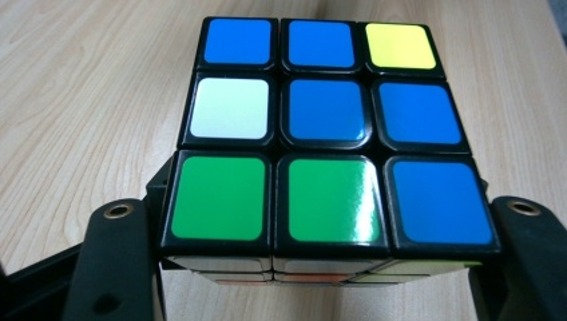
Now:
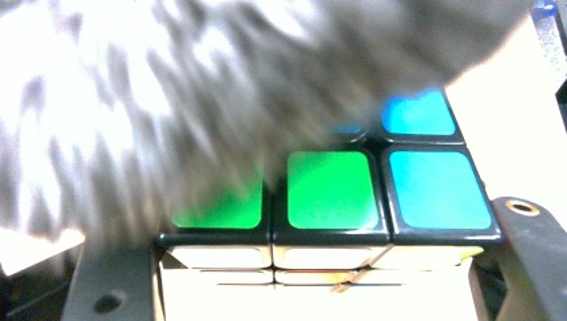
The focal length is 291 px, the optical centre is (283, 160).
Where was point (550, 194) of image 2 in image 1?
out of view
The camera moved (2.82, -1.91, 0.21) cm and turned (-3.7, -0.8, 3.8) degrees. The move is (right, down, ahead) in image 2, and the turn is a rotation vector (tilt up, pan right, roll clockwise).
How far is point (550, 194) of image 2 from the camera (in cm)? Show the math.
Same point in image 1: out of view, so can't triangulate
Depth: about 14.6 cm
